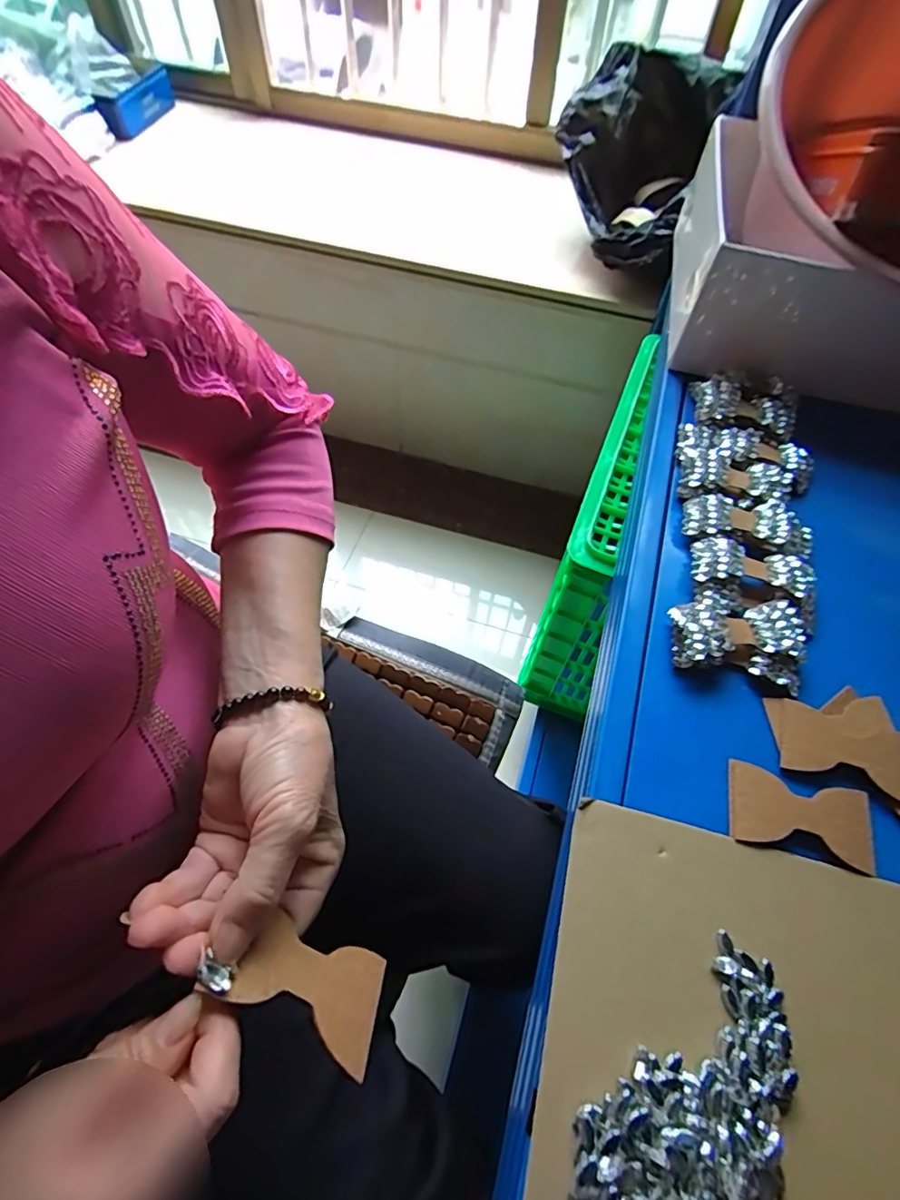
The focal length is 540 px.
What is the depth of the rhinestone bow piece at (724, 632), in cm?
38.0
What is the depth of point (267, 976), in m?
0.23
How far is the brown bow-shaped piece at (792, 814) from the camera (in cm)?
32.8
